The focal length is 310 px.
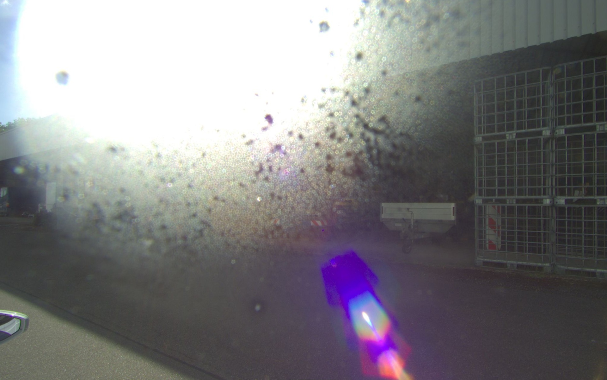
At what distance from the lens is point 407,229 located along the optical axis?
8.13 metres

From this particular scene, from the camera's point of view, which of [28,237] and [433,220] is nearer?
[433,220]

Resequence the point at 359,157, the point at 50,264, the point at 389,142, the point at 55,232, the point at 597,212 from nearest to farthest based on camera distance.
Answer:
the point at 597,212 < the point at 50,264 < the point at 55,232 < the point at 389,142 < the point at 359,157

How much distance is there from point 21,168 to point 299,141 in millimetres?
39709

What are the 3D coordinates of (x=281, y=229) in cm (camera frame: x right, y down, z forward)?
(-65, 92, 885)

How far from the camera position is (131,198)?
14.9 meters

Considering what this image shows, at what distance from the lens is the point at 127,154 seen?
26238 mm

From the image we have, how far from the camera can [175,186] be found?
2223 centimetres

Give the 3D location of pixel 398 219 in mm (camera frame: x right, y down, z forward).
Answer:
(2522, 609, 8253)

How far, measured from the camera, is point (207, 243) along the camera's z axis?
939cm

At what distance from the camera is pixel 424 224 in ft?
26.1

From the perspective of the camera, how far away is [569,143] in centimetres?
516

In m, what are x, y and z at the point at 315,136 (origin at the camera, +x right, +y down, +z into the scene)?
(0.69, -3.28, 17.78)

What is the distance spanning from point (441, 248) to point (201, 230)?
8.00 metres

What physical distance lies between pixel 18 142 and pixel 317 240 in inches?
837

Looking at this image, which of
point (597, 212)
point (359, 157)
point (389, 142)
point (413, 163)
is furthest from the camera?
point (359, 157)

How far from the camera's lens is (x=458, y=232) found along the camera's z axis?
8.77 meters

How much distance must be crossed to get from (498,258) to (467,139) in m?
12.8

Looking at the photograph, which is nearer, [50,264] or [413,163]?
[50,264]

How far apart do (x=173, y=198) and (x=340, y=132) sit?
11106 mm

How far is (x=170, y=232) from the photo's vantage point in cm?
1238

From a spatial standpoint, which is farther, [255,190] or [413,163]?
[413,163]

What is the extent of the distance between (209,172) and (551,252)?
29.0 meters
